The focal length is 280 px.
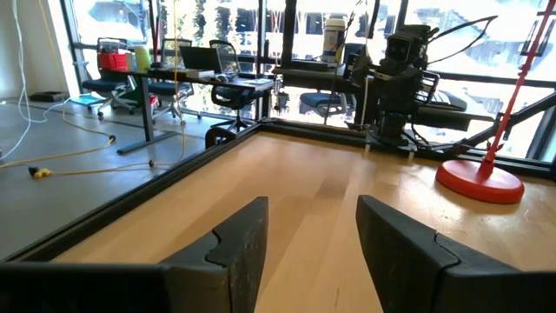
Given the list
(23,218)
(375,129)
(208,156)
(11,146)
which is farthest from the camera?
(11,146)

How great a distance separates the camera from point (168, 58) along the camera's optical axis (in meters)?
3.034

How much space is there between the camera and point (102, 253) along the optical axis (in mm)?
334

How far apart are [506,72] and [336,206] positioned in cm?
295.5

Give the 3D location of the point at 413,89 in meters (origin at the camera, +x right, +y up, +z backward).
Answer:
(0.241, 0.127, -0.505)

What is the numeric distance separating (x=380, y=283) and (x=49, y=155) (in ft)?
10.909

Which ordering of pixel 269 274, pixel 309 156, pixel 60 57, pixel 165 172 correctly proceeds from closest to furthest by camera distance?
pixel 269 274 → pixel 165 172 → pixel 309 156 → pixel 60 57

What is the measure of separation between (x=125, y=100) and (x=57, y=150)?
136.2 cm

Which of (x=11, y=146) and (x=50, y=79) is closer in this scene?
(x=11, y=146)

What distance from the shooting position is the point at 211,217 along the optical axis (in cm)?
41.7

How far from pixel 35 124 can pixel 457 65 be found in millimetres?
4690

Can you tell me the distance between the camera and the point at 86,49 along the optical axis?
4168 millimetres

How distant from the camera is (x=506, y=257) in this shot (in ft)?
1.220

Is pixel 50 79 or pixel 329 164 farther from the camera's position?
pixel 50 79

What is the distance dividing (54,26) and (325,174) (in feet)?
16.621

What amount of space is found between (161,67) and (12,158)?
1.565 metres

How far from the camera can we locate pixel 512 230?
0.431 m

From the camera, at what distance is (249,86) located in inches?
79.58

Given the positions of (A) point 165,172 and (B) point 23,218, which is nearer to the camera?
(A) point 165,172

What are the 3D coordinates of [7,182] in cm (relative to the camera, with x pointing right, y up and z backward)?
(-205.7, -17.0, -209.9)

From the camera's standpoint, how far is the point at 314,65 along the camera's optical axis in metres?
1.123

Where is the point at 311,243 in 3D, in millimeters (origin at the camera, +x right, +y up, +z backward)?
(41, -112, -378)

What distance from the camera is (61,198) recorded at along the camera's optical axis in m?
1.938
